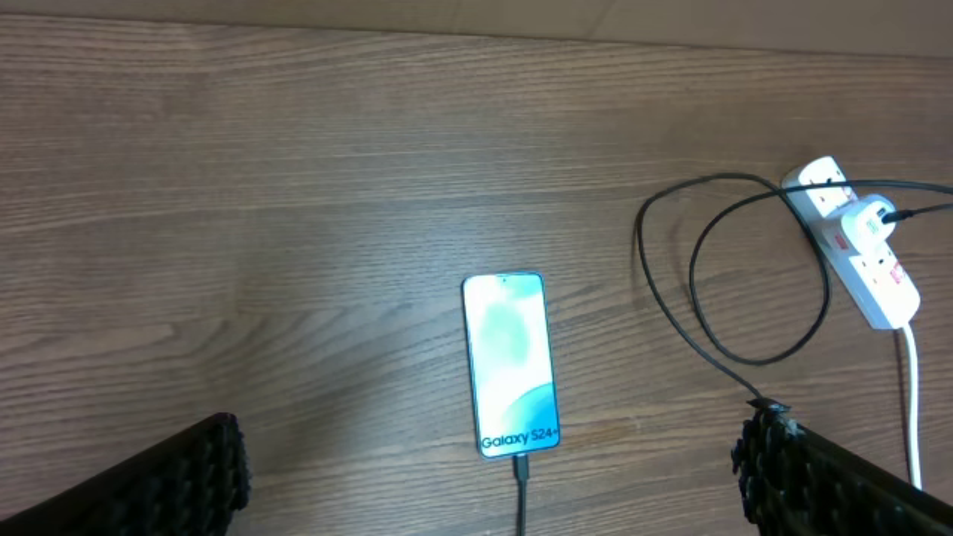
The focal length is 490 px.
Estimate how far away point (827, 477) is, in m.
0.074
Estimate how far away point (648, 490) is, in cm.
45.6
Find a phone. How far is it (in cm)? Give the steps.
Position in the image: (504, 297)
Endpoints: (500, 274), (520, 453)
Size in the image = √((520 − 500)² + (453 − 274)²) = 180 px
Real size ≈ 15.8 cm
Depth = focal length × real size / size in the image = 490 × 15.8 / 180 = 43.0 cm
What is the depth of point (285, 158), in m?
0.414
